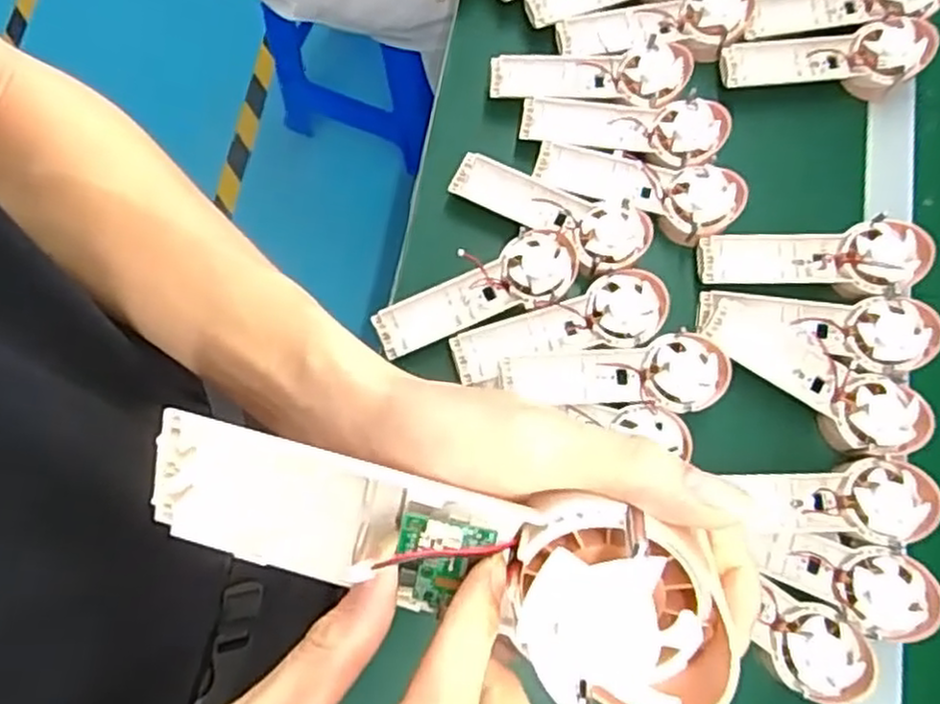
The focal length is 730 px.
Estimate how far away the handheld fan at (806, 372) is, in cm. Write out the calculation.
Edges: (697, 331), (939, 343)
Real span ≈ 19.3 cm
Span in the image = √((939 − 697)² + (343 − 331)²) = 242 px
Distance from the camera = focal length × real span ÷ span in the image = 730 × 19.3 ÷ 242 = 58.2 cm
